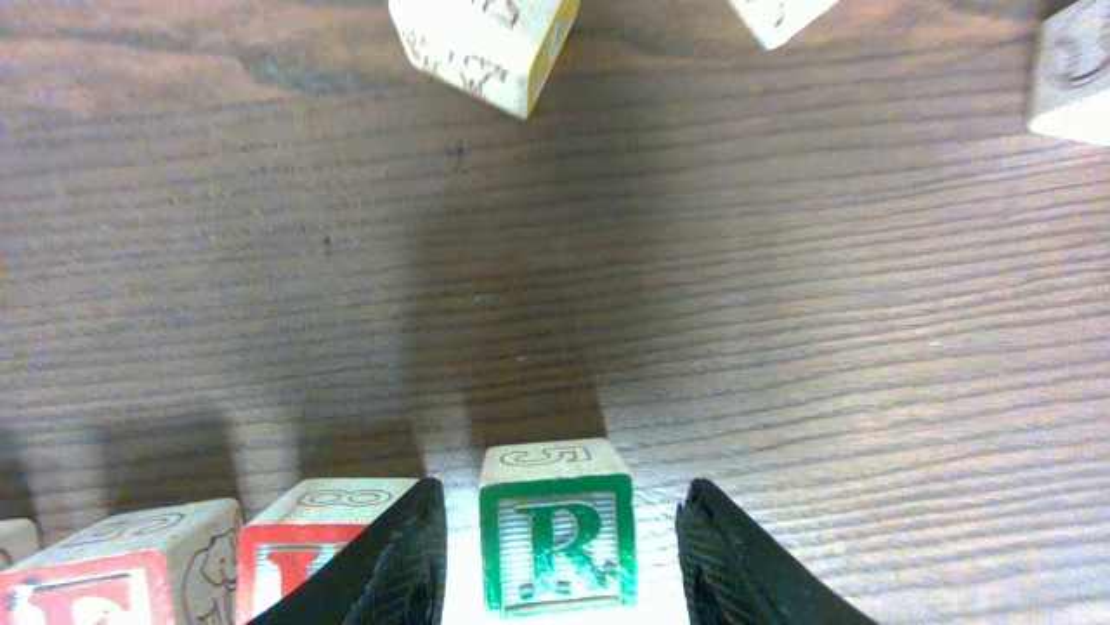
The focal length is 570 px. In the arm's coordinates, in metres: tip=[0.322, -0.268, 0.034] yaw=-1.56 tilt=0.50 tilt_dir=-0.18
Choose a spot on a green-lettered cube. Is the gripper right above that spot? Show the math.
Green-lettered cube: at (557, 485)
Going straight down, the gripper lands at: (547, 491)
Gap right in the image ≈ 0.002 m
Gap up in the image ≈ 0.002 m
Image right, in the arm's axes = (cos(yaw), sin(yaw)) = (cos(-1.56), sin(-1.56)) = (0.011, -1.000)
Image up, in the arm's axes = (-sin(yaw), cos(yaw)) = (1.000, 0.011)
Move = gap right × image right + gap up × image up = 0.002 × (0.011, -1.000) + 0.002 × (1.000, 0.011) = (0.002, -0.002) m
Goal = tip + move = (0.322, -0.268) + (0.002, -0.002) = (0.324, -0.270) m
Length of the move = √(0.002² + (-0.002)²) = 0.003 m
Lined up (within 0.02 m)? 0.003 < 0.02, so yes
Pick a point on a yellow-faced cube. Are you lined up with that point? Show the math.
Yellow-faced cube: at (483, 44)
Going straight down, the gripper lands at: (547, 491)
Gap right in the image ≈ -0.013 m
Gap up in the image ≈ 0.085 m
Image right, in the arm's axes = (cos(yaw), sin(yaw)) = (cos(-1.56), sin(-1.56)) = (0.011, -1.000)
Image up, in the arm's axes = (-sin(yaw), cos(yaw)) = (1.000, 0.011)
Move = gap right × image right + gap up × image up = -0.013 × (0.011, -1.000) + 0.085 × (1.000, 0.011) = (0.085, 0.014) m
Goal = tip + move = (0.322, -0.268) + (0.085, 0.014) = (0.407, -0.254) m
Length of the move = √(0.085² + 0.014²) = 0.086 m
Lined up (within 0.02 m)? 0.086 ≥ 0.02, so no
